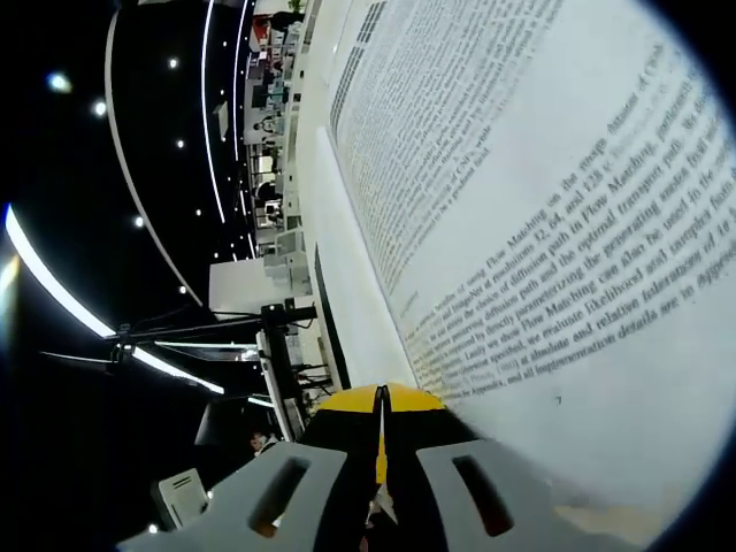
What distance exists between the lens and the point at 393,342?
0.140m

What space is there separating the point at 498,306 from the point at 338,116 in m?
0.215

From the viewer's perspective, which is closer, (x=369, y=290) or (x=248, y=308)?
(x=369, y=290)

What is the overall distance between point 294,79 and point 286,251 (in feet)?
7.285

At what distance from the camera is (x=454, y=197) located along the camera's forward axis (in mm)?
72

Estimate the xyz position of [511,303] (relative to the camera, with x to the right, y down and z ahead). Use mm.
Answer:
(35, 6, 57)

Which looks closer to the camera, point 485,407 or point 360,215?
point 485,407

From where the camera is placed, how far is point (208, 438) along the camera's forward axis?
38.35 inches

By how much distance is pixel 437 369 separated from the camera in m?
0.097

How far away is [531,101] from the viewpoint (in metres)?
0.036

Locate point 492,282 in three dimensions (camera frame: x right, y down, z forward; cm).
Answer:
(3.2, 0.0, 6.2)

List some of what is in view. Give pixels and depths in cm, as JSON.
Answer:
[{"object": "printed page", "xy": [552, 207], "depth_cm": 4.1}]

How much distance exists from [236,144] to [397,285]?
6.582 metres

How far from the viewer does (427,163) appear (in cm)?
8.3

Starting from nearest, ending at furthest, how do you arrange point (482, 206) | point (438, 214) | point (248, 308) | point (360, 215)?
1. point (482, 206)
2. point (438, 214)
3. point (360, 215)
4. point (248, 308)

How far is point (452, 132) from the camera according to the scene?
0.214 feet

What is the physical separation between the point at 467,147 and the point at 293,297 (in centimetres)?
440.3

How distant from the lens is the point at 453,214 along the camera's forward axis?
74mm
